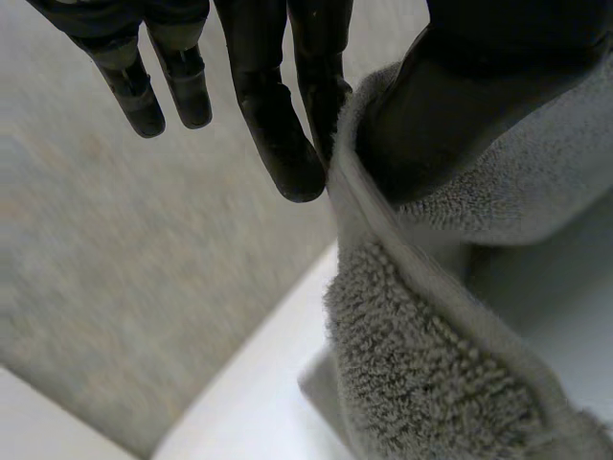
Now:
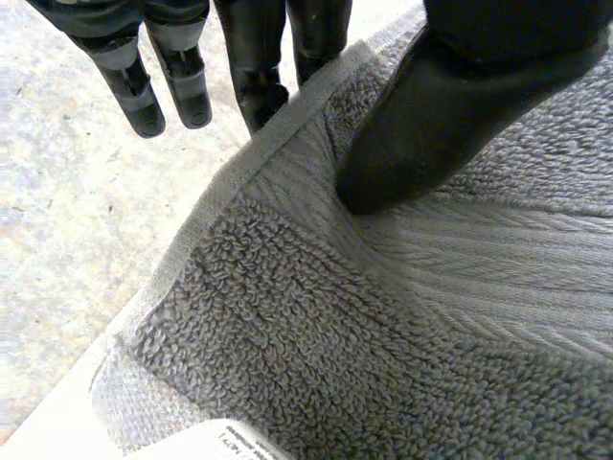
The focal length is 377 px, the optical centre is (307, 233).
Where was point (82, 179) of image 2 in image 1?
[232, 240]
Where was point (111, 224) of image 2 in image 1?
[249, 272]
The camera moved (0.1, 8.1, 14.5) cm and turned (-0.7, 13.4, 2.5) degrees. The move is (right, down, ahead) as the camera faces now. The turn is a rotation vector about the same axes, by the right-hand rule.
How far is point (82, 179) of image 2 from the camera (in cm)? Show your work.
Same point in image 1: (232, 240)
Lens distortion: small
Without the rotation = (232, 240) rotated by (0.7, -13.4, -2.5) degrees = (134, 241)
Shift in y = 241 - 179 = 62 px
Pixels from centre = 241 - 233 = 8 px
Depth = (focal length * move down - pixels from centre * move ahead) / shift = (377 * 8.1 - 8 * 14.5) / 62 = (3053.7 - 116) / 62 = 2937.7 / 62 = 47.4 cm
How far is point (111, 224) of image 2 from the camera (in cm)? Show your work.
Same point in image 1: (249, 272)
Lens distortion: small
Without the rotation = (249, 272) rotated by (0.7, -13.4, -2.5) degrees = (156, 274)
Shift in y = 274 - 224 = 50 px
Pixels from centre = 274 - 233 = 41 px
Depth = (focal length * move down - pixels from centre * move ahead) / shift = (377 * 8.1 - 41 * 14.5) / 50 = (3053.7 - 594.5) / 50 = 2459.2 / 50 = 49.2 cm
